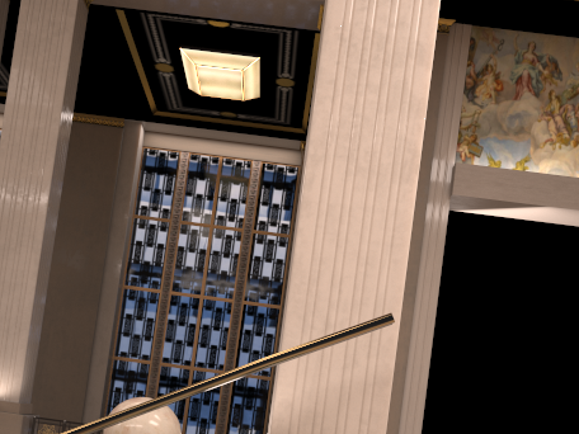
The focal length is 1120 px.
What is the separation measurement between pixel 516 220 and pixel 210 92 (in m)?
6.60

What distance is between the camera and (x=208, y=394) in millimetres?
20376

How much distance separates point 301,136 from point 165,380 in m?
5.08

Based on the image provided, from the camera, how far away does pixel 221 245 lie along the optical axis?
20.9 m

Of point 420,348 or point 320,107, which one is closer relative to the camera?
point 320,107

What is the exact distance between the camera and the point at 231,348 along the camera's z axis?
808 inches

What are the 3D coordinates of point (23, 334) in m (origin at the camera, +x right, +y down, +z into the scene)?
(-3.19, 1.40, 13.20)

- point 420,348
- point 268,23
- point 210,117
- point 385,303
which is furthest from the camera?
point 210,117

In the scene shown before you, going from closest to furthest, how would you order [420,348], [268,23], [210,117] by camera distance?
[420,348] → [268,23] → [210,117]

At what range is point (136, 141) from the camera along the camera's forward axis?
2059 centimetres

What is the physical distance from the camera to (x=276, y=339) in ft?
67.5

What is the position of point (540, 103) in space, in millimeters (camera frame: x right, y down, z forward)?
(2999, -1342, 13906)

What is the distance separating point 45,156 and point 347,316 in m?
7.61

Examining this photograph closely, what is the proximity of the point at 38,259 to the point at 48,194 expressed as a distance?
80 centimetres

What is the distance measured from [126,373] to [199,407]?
1.51 meters

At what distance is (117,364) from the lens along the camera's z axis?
20433 millimetres

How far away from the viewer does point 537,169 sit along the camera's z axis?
13.8 metres

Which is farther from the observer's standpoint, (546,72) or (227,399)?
(227,399)

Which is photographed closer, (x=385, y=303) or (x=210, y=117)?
(x=385, y=303)

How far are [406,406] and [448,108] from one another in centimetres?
363

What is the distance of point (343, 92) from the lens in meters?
7.12

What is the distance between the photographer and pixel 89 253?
2012 centimetres

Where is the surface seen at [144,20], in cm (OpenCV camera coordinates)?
(-202, -269, 1572)
